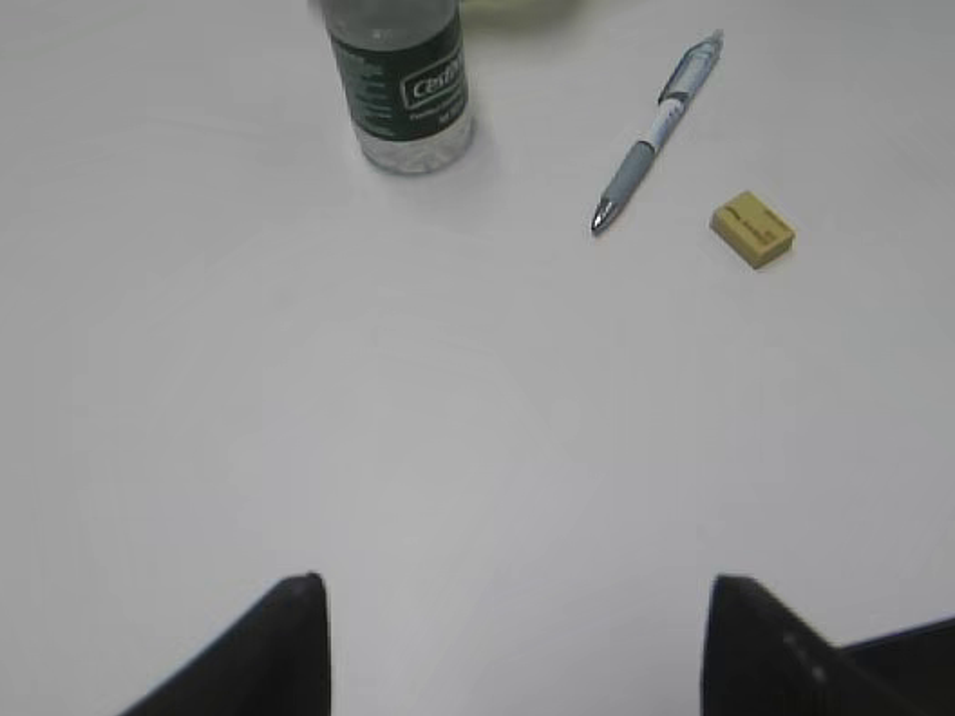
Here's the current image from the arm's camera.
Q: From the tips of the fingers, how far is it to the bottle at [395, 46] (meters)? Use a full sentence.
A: The separation between the fingertips and the bottle at [395, 46] measures 0.313 meters.
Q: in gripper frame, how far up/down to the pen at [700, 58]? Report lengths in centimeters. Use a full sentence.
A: The up/down offset of the pen at [700, 58] from the tool axis, in the tool frame, is 7.5 centimeters up.
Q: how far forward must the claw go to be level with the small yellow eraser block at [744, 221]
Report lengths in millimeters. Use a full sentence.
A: For the fingertips to be even with the small yellow eraser block at [744, 221], the arm must advance 307 millimeters.
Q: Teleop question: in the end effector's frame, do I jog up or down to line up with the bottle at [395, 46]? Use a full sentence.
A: In the end effector's frame, pointing straight at the bottle at [395, 46] requires the gripper to move up.
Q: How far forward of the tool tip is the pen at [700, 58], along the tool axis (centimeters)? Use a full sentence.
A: Along where the gripper points, the separation between its tips and the pen at [700, 58] is 39.0 centimeters.
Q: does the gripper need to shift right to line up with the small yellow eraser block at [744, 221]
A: yep
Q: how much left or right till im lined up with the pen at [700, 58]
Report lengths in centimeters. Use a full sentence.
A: The lateral shift required before the jaws line up with the pen at [700, 58] is 10.0 centimeters to the right.
